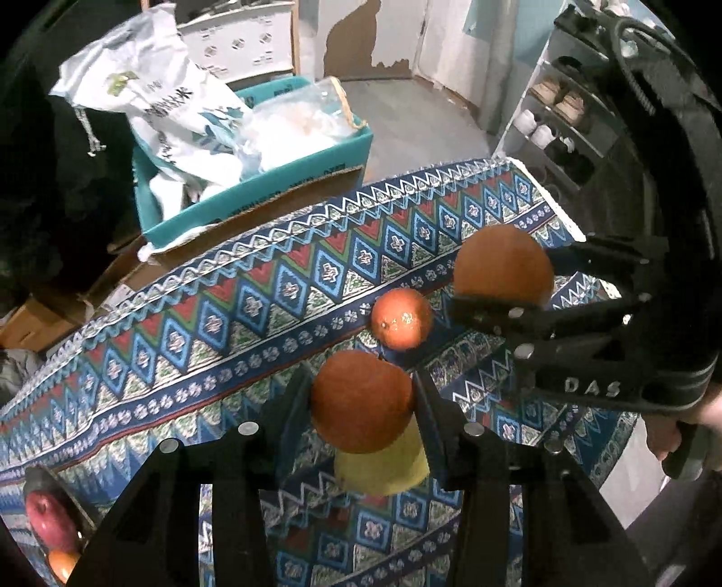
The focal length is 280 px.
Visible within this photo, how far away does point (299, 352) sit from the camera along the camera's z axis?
21.7cm

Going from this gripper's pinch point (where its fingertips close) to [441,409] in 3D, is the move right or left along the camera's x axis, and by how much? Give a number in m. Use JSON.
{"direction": "right", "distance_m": 0.029}

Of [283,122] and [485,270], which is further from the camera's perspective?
[283,122]

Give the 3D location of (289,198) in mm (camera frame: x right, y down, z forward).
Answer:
(-97, -147, 359)

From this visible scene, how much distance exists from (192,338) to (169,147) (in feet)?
0.944

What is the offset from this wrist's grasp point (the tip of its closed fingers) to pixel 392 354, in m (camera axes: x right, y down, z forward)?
(0.028, 0.007, 0.097)

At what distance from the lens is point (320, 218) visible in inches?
9.54

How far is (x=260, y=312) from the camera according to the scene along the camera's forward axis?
0.709ft

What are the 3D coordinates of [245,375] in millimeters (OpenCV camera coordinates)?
(-90, 56, 200)

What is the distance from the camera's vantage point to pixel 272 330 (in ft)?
0.709

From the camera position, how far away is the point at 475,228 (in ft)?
0.931

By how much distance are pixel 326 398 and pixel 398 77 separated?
1831 millimetres

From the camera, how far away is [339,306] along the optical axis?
0.234 m

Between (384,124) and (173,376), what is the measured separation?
1.168 metres

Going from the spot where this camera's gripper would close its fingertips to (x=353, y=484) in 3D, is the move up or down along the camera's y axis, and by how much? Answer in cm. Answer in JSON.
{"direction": "down", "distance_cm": 7.7}

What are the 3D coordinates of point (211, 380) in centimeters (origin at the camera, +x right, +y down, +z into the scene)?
(-11.7, 6.0, 19.1)

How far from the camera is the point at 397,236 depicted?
0.858ft

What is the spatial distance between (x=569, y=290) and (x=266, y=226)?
0.342 meters

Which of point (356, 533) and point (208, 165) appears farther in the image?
point (208, 165)

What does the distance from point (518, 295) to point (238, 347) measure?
0.200 meters

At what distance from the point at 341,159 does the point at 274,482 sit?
1.302 feet

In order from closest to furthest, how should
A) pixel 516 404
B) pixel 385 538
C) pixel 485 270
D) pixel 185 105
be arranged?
pixel 485 270 < pixel 385 538 < pixel 516 404 < pixel 185 105

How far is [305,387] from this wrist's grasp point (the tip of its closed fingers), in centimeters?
3.3

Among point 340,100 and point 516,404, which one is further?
point 340,100

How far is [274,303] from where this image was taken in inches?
8.65

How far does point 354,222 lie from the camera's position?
0.819ft

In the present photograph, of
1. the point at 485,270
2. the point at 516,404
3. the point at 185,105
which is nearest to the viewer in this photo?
the point at 485,270
